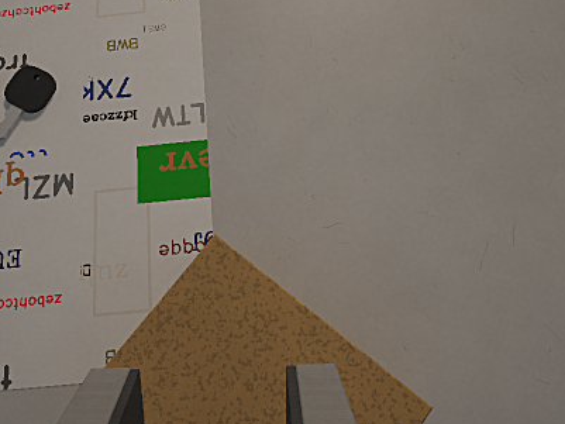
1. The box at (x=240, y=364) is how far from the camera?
Somewhere near 21.6 centimetres.
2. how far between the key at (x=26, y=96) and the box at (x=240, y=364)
That's roughly 20.5 centimetres.
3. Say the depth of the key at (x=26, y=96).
It's roughly 29.3 centimetres from the lens.
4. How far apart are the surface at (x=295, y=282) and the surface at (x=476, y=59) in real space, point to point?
Roughly 16.8 centimetres.
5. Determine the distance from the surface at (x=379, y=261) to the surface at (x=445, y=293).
That's roughly 3.7 centimetres.
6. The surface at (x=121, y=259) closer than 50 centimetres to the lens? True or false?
true
